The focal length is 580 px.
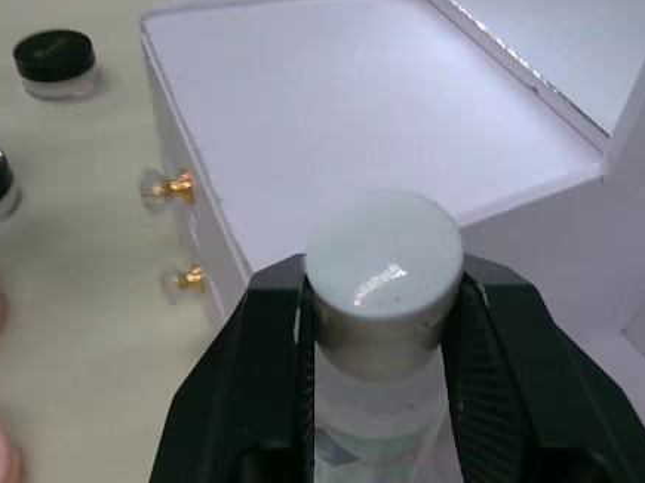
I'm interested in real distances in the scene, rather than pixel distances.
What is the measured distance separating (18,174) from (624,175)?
31.4 centimetres

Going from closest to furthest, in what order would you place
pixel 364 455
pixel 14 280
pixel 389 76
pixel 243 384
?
pixel 243 384 < pixel 364 455 < pixel 389 76 < pixel 14 280

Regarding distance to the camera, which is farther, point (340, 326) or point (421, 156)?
point (421, 156)

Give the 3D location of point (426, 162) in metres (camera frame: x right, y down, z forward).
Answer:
(0.033, -0.025, 0.183)

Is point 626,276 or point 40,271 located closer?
point 626,276

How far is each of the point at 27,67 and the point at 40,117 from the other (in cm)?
3.4

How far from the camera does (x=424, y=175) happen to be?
7.02 inches

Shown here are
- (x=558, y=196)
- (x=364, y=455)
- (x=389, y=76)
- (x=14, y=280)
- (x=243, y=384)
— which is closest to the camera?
(x=243, y=384)

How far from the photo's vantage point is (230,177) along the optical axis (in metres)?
0.172

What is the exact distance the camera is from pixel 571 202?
0.171 metres

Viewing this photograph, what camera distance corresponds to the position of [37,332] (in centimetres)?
26.6

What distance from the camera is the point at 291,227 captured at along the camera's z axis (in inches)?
6.29

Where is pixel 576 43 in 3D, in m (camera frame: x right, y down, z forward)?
(0.099, -0.078, 0.225)

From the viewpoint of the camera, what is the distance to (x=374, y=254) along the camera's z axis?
85mm

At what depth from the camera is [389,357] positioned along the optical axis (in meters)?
0.088

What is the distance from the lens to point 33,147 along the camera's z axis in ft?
1.156

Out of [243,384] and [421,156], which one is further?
[421,156]

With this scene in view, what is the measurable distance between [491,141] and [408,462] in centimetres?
11.2

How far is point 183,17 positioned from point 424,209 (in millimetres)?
184

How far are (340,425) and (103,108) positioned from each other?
0.341 meters

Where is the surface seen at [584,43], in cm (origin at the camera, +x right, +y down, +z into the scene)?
(10.3, -7.8, 22.5)

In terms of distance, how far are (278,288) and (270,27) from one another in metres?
0.181

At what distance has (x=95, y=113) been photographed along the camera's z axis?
0.381 metres
